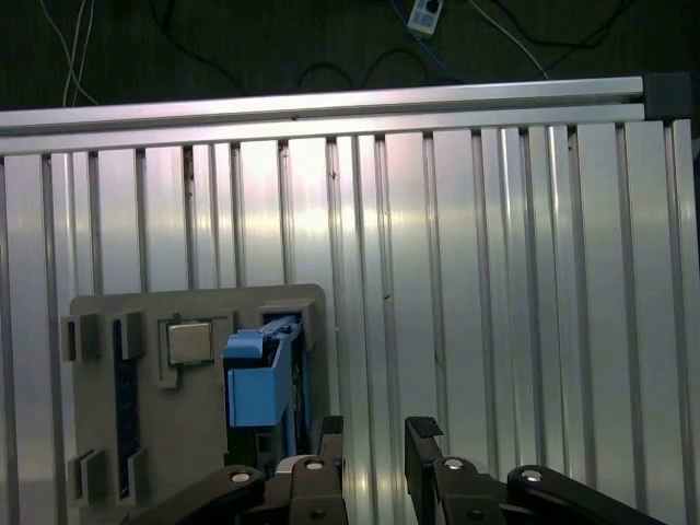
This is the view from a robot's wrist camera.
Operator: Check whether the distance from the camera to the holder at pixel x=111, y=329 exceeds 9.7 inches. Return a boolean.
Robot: true
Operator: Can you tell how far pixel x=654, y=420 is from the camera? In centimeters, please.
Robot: 35 centimeters
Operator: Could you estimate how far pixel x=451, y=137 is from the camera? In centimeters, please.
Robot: 36 centimeters
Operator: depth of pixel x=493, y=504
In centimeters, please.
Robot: 10 centimeters
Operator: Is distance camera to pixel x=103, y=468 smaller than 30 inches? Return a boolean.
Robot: true
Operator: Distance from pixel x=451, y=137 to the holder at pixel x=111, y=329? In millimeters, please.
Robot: 319 millimeters
